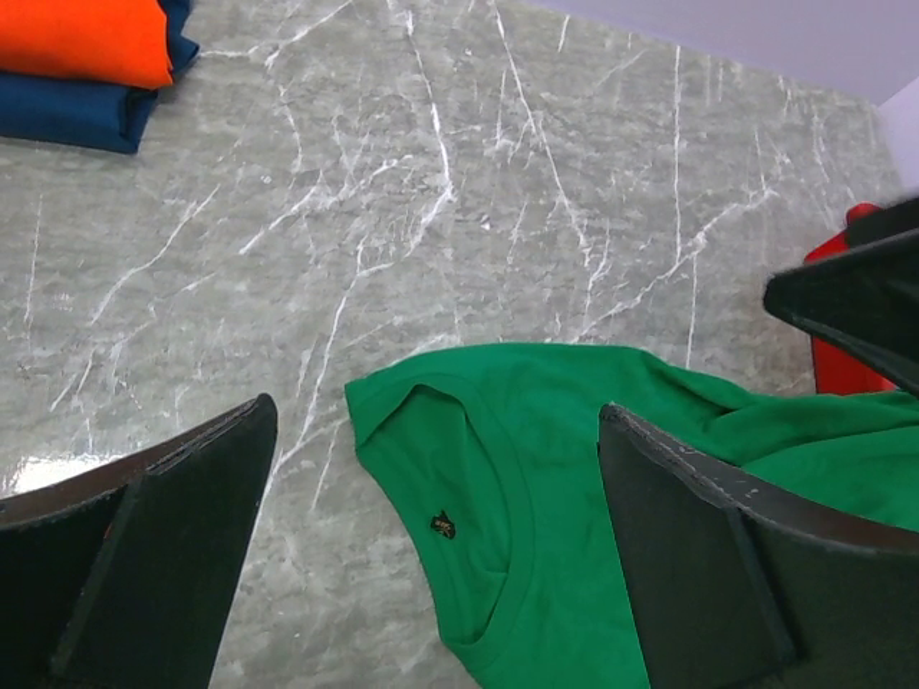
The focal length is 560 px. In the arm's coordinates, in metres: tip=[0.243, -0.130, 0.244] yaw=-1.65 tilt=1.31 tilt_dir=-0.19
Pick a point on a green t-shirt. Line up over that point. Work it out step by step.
Green t-shirt: at (477, 437)
Spot straight below the gripper: (317, 513)
Offset right in the image: about 0.096 m
Offset up in the image: about 0.052 m
Image right, in the arm's axes = (cos(yaw), sin(yaw)) = (cos(-1.65), sin(-1.65)) = (-0.079, -0.997)
Image up, in the arm's axes = (-sin(yaw), cos(yaw)) = (0.997, -0.079)
Move = offset right * image right + offset up * image up = 0.096 * (-0.079, -0.997) + 0.052 * (0.997, -0.079) = (0.044, -0.100) m
Goal = tip + move = (0.243, -0.130) + (0.044, -0.100) = (0.287, -0.230) m
Length of the move = sqrt(0.044^2 + (-0.100)^2) = 0.109 m
Lined up to begin with (within 0.02 m)? 0.109 >= 0.02, so no
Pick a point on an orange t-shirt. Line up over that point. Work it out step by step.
Orange t-shirt: at (96, 39)
Spot straight below the gripper: (317, 513)
Offset right in the image: about -0.175 m
Offset up in the image: about 0.276 m
Image right, in the arm's axes = (cos(yaw), sin(yaw)) = (cos(-1.65), sin(-1.65)) = (-0.079, -0.997)
Image up, in the arm's axes = (-sin(yaw), cos(yaw)) = (0.997, -0.079)
Move = offset right * image right + offset up * image up = -0.175 * (-0.079, -0.997) + 0.276 * (0.997, -0.079) = (0.289, 0.153) m
Goal = tip + move = (0.243, -0.130) + (0.289, 0.153) = (0.532, 0.023) m
Length of the move = sqrt(0.289^2 + 0.153^2) = 0.327 m
Lined up to begin with (within 0.02 m)? 0.327 >= 0.02, so no
